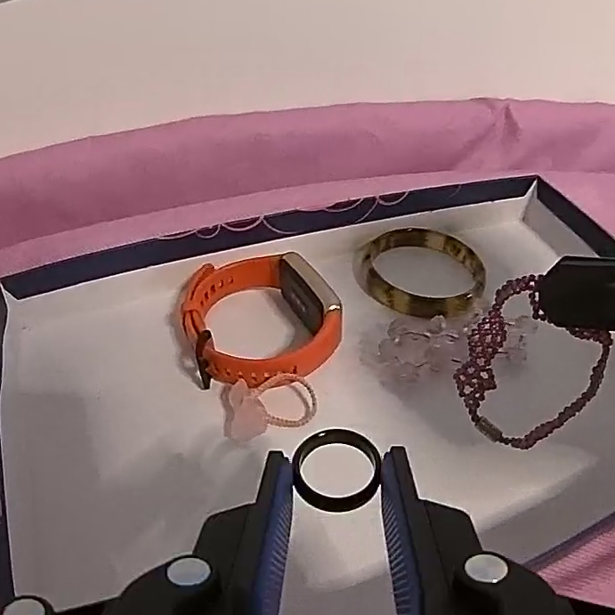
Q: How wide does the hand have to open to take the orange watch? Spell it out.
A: six centimetres
